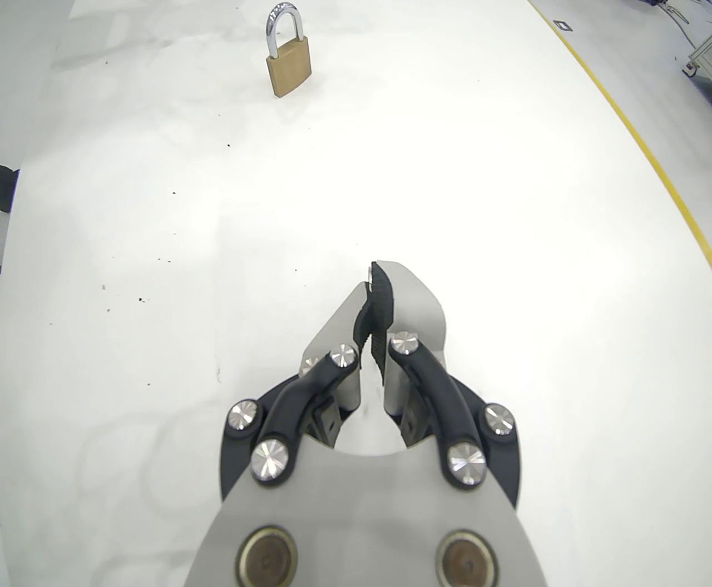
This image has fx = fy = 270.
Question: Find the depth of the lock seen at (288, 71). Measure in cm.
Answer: I'd estimate 22.7 centimeters.

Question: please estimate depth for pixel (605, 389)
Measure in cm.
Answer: 17.5 centimeters, roughly.

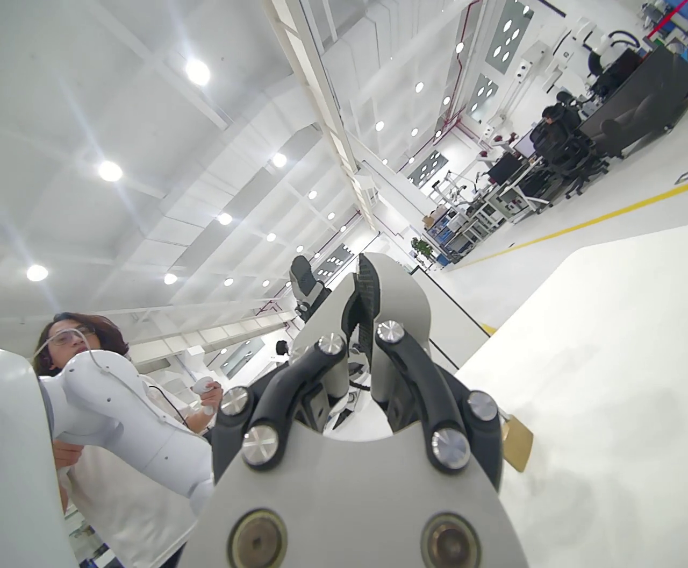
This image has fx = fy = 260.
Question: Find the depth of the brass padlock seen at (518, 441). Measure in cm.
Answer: I'd estimate 26.1 centimeters.

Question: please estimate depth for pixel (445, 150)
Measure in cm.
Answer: 620.3 centimeters, roughly.

